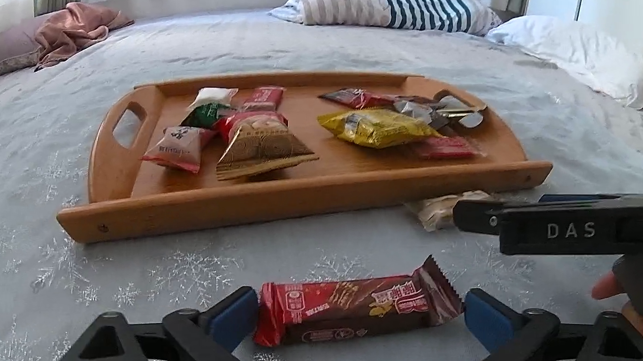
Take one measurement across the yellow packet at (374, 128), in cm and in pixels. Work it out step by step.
Physical size ~ 9.4 cm
Opposite edges: (325, 128), (434, 128)
Apparent size = 434 - 325 = 109 px
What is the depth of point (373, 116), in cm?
29.5
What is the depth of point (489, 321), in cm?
11.4
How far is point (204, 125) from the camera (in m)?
0.266
